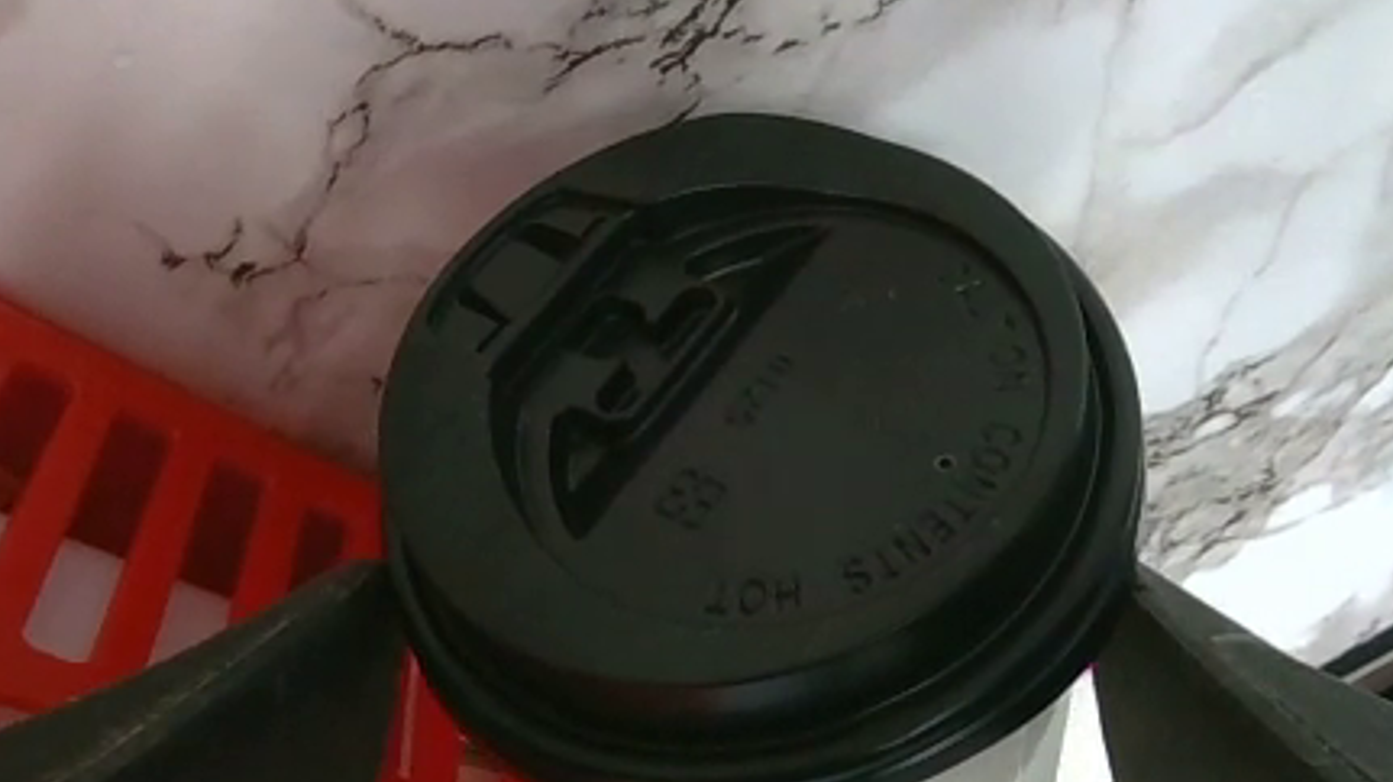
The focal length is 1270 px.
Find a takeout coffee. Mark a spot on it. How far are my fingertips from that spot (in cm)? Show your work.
Where the fingertips would meet: pixel (742, 579), depth ≈ 14.9 cm
Takeout coffee: pixel (761, 441), depth ≈ 13.1 cm
Ahead = object depth - fingertip depth = 13.1 - 14.9 = -1.8 cm
Right of the fingertips ≈ 0.3 cm
Down from the fingertips ≈ -1.6 cm
Distance = sqrt(ahead^2 + right^2 + down^2) = sqrt((-1.8)^2 + 0.3^2 + (-1.6)^2) = 2.4 cm
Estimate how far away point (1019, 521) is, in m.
0.119
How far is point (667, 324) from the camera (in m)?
0.144
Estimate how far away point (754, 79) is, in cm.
17.0
